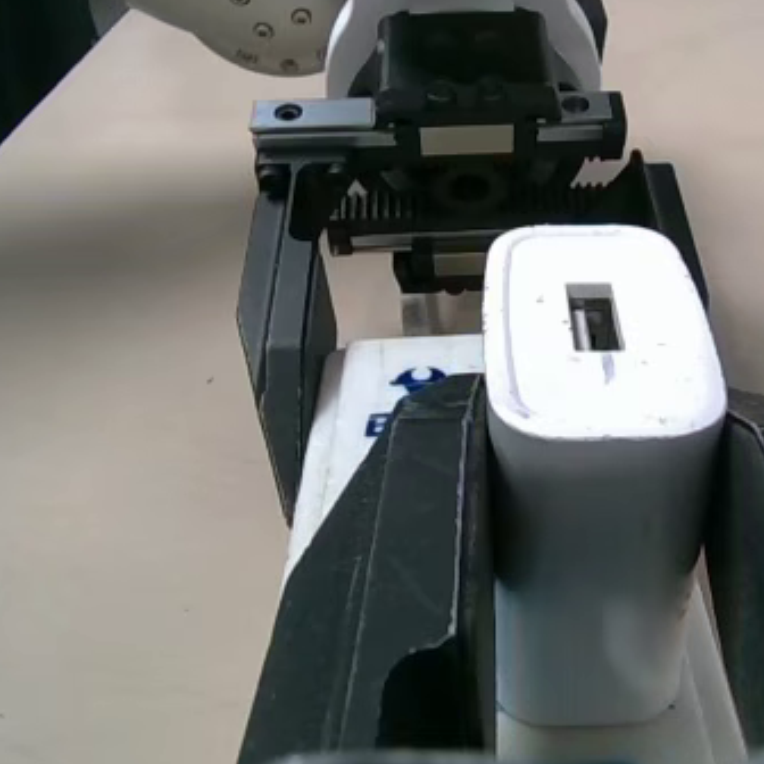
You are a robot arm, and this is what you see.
In this image, is the white charger at pixel (603, 455) narrower than 3 centimeters?
Yes.
What length does the white charger at pixel (603, 455) have, in cm? Number only.
5.7
